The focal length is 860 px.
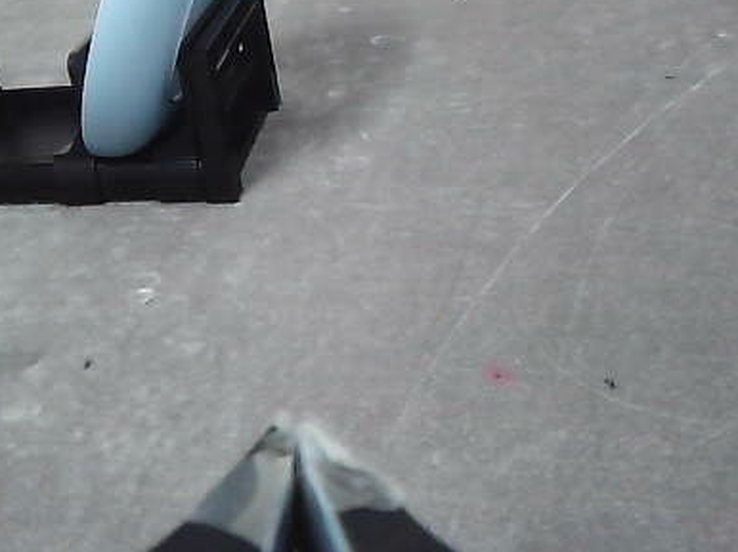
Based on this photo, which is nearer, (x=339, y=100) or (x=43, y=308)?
(x=43, y=308)

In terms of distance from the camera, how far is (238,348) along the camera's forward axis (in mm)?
332

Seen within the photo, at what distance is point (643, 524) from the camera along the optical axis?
25.3 cm

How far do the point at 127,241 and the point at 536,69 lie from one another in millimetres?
260

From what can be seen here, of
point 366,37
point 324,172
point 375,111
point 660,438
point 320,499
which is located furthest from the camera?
point 366,37

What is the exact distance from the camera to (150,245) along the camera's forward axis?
39.9 cm

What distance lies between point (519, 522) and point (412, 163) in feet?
0.733

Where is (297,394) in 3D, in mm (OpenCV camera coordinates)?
(-26, 43, 308)

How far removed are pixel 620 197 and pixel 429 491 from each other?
0.184m

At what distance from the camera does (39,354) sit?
34.1cm

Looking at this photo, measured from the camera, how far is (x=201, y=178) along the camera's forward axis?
0.422m

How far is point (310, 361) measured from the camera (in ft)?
1.057

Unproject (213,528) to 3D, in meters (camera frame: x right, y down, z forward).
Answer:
(-0.017, 0.028, 0.093)

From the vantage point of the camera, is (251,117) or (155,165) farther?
(251,117)

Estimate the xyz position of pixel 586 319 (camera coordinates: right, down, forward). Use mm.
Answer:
(80, 16, 328)

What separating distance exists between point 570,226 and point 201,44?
0.597ft

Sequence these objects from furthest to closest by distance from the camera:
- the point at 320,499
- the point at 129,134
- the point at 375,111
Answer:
the point at 375,111 > the point at 129,134 > the point at 320,499

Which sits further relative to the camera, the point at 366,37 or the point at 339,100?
the point at 366,37

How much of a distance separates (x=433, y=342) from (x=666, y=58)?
0.271 m

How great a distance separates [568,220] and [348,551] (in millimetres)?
308

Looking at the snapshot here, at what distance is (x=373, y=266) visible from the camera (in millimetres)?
369

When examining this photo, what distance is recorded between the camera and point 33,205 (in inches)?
17.41

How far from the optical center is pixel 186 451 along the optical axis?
290 millimetres
